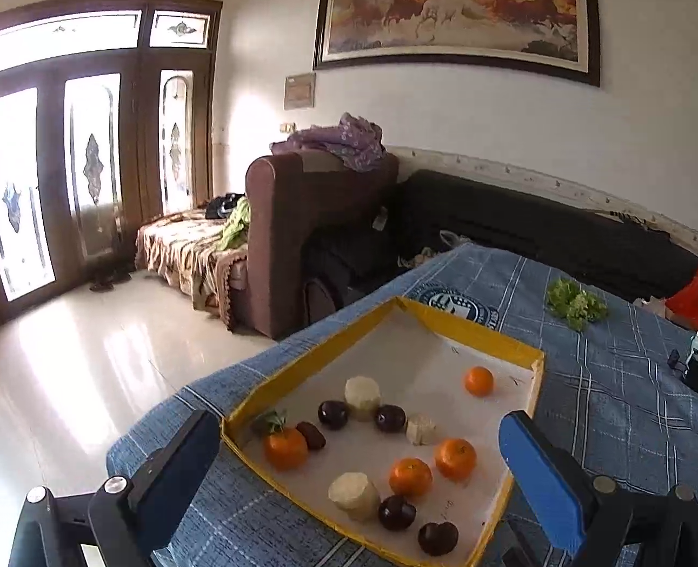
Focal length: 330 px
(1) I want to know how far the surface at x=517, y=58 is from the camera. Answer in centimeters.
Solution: 132.6 cm
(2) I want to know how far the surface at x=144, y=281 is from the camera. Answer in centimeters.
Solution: 222.2 cm
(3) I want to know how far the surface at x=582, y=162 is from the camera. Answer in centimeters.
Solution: 133.7 cm
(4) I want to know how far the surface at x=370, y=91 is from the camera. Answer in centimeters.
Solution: 192.4 cm
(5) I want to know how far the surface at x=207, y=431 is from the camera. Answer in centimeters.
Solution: 9.0 cm
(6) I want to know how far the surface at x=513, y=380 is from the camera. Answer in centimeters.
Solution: 36.6 cm
